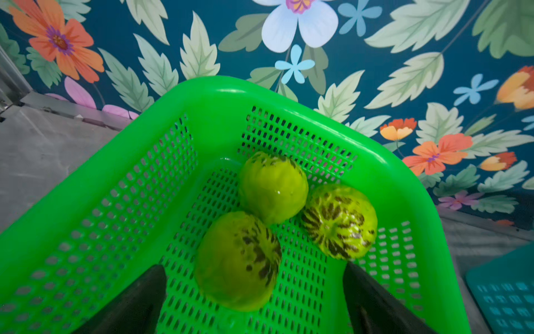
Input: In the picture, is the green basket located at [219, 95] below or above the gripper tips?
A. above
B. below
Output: A. above
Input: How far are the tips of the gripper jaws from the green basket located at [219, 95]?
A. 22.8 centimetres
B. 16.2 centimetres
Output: B. 16.2 centimetres
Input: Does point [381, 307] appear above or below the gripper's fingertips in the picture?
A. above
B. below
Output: B. below
